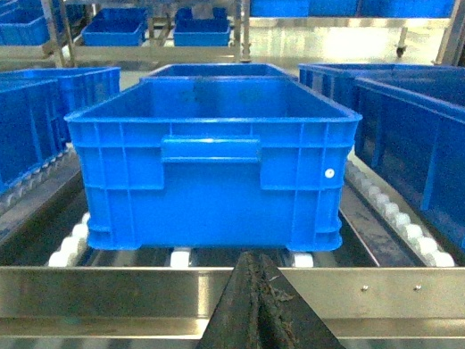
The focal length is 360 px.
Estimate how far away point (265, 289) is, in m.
0.082
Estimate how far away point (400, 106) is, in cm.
59.1
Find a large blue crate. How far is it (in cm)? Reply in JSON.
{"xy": [211, 161], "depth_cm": 36.1}
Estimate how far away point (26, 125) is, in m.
0.681
